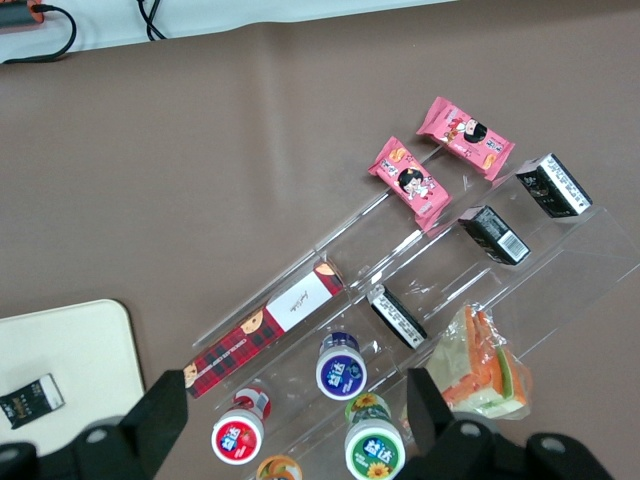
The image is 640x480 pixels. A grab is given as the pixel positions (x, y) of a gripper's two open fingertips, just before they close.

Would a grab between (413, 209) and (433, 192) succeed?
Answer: No

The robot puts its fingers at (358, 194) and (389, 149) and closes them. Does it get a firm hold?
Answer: No

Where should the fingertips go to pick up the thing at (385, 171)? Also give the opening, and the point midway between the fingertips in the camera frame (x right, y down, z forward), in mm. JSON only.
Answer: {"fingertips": [[388, 203], [421, 160]], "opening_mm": 75, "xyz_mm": [113, -82, 539]}

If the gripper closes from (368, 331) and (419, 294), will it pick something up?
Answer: Yes

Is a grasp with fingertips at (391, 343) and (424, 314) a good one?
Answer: Yes

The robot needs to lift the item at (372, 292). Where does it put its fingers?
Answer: [[380, 328], [411, 301]]

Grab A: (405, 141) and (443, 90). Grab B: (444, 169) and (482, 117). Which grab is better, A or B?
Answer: B

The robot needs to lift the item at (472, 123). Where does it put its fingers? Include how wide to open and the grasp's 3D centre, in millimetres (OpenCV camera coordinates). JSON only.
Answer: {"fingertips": [[444, 168], [477, 115]], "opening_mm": 86, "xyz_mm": [190, -138, 535]}

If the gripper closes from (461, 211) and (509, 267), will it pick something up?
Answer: Yes

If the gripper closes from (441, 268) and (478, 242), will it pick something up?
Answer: No

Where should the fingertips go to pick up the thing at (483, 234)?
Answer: [[477, 257], [506, 215]]

